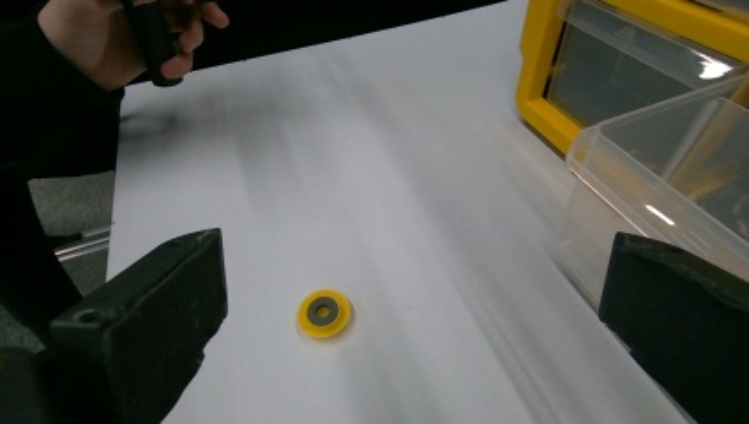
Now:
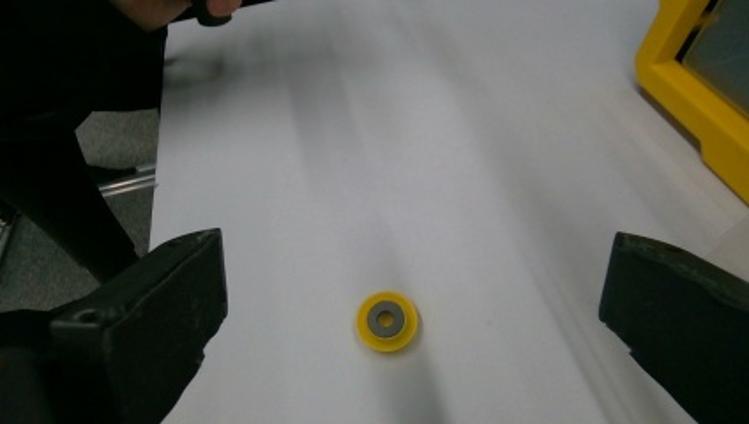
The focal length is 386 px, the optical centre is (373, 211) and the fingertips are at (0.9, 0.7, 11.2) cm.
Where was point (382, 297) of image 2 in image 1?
[319, 294]
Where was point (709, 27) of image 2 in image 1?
[559, 73]
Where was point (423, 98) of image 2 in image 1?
[353, 137]
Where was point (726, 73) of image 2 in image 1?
[575, 105]
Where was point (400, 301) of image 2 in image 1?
[334, 296]
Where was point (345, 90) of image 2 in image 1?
[286, 135]
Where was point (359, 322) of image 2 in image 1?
[300, 315]
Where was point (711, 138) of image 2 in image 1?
[574, 155]
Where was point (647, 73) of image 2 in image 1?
[523, 107]
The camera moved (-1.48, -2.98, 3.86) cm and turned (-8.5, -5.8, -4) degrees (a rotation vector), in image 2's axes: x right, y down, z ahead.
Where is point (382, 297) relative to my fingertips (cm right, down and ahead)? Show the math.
Match in image 1: (319, 294)
Lens distortion: small
Corrected for the turn = (319, 294) rotated by (8.5, 5.8, 4) degrees = (356, 233)
Parallax in y = 233 - 297 = -64 px
Pixels from centre = 233 - 211 = 22 px
Depth = (focal length * move down - pixels from centre * move ahead) / parallax = (386 * (-2.98) - 22 * 3.86) / (-64) = (-1150.28 - 84.92) / (-64) = -1235.2 / (-64) = 19.3 cm
Right of the camera = (x - centre x) * depth / focal length = (382 - 373) * 19.3 / 386 = 0.5 cm
Down from the camera = (y - centre y) * depth / focal length = (297 - 211) * 19.3 / 386 = 4.3 cm
From the fingertips = (right, down, depth) - fingertips = (0.5, 4.3, 19.3) - (0.9, 0.7, 11.2) = (-0.4, 3.6, 8.1) cm
Is that point where the fingertips would close? no
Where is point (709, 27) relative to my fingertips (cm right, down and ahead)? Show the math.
Match in image 1: (559, 73)
Lens distortion: small
Corrected for the turn = (559, 73) rotated by (8.5, 5.8, 4) degrees = (638, 10)
Parallax in x = 638 - 709 = -71 px
Pixels from centre = 638 - 373 = 265 px
Depth = (focal length * move right - pixels from centre * move ahead) / parallax = (386 * (-1.48) - 265 * 3.86) / (-71) = (-571.28 - 1022.9) / (-71) = -1594.18 / (-71) = 22.5 cm
Right of the camera ~ 19.7 cm
Down from the camera ~ -10.8 cm
From the fingertips = (right, down, depth) - fingertips = (19.7, -10.8, 22.5) - (0.9, 0.7, 11.2) = (18.8, -11.5, 11.3) cm
Is that point where the fingertips would close? no
